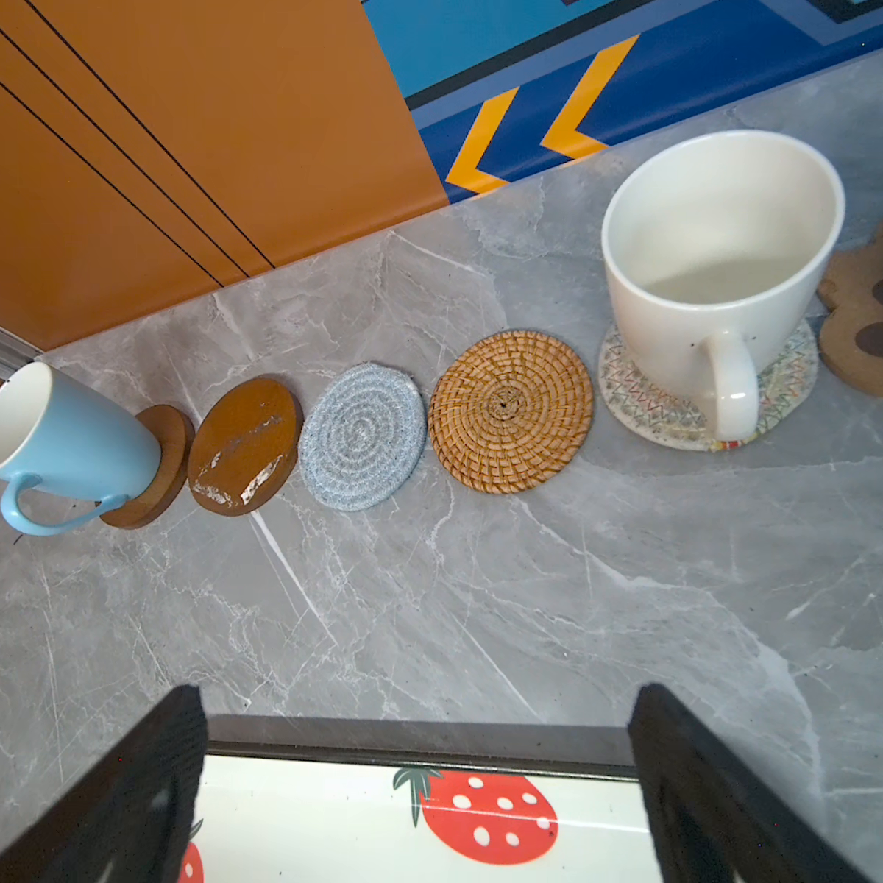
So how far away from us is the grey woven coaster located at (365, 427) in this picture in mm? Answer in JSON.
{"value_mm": 358}
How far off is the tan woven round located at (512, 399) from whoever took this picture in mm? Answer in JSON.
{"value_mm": 319}
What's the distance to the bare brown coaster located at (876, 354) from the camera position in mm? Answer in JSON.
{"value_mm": 242}
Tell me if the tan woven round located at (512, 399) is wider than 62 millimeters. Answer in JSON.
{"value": true}
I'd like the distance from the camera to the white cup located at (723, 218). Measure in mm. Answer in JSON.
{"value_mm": 228}
